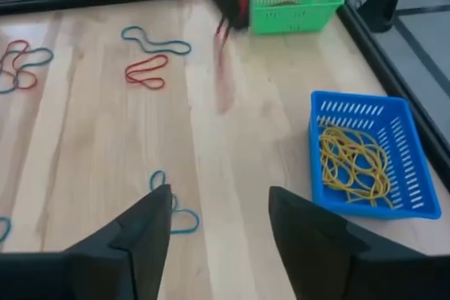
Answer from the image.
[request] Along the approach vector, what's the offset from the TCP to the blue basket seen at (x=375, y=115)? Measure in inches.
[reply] 9.7 inches
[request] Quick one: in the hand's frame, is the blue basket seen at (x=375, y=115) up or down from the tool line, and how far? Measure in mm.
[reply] down 22 millimeters
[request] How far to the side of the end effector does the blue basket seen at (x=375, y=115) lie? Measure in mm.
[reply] right 222 millimeters
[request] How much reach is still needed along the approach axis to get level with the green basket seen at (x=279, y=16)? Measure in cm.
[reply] 41.1 centimeters
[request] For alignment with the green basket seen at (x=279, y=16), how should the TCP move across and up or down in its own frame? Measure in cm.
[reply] right 13.0 centimeters, then up 11.1 centimeters
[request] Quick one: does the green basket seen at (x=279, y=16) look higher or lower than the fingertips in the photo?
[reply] higher
